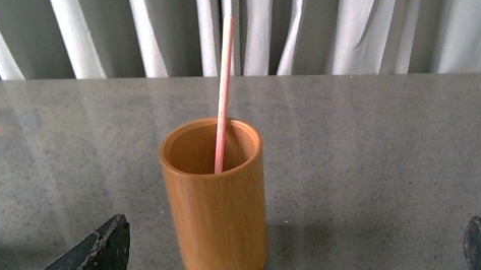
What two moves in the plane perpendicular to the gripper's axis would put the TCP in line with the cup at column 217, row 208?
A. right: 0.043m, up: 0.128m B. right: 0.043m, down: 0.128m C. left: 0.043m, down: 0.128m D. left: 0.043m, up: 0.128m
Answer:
C
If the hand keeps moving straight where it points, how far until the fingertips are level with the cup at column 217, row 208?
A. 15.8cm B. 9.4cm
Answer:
A
